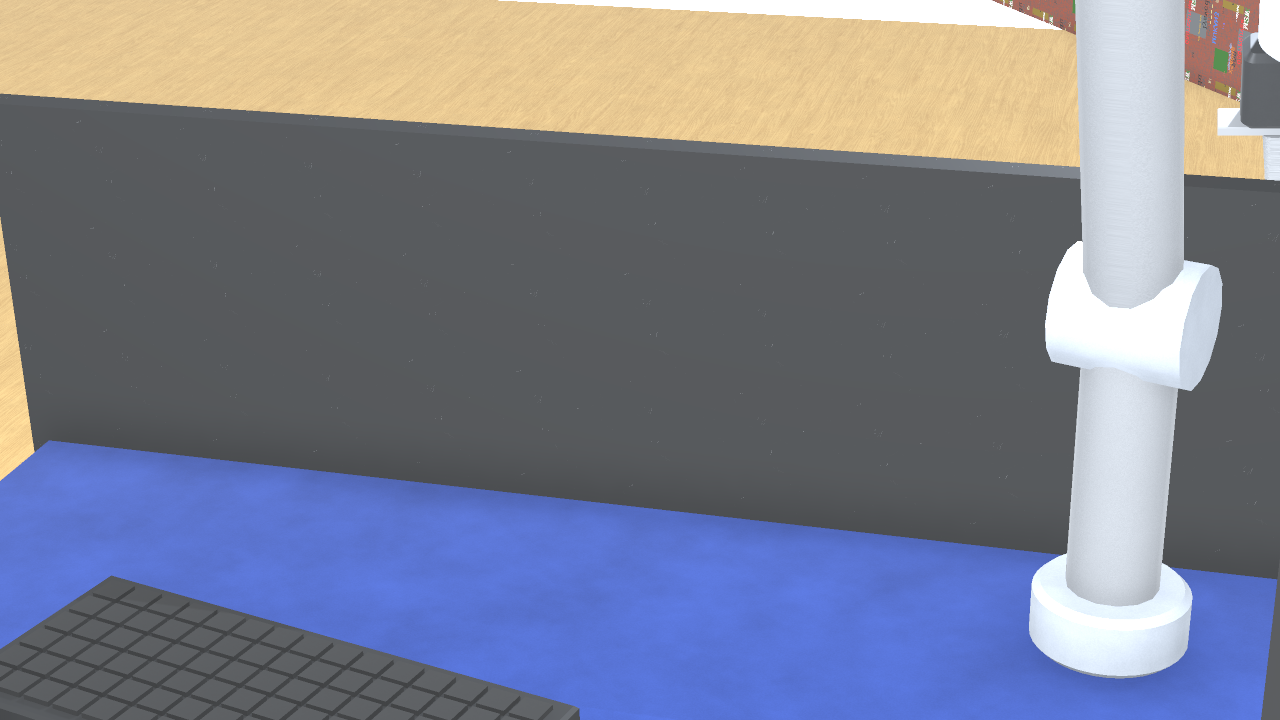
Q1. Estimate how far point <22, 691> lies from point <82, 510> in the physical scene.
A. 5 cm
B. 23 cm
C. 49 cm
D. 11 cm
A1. B

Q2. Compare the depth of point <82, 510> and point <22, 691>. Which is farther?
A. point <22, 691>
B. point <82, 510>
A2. B

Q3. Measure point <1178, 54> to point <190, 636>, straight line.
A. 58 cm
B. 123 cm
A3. A

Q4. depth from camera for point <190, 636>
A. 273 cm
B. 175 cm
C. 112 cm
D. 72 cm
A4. C

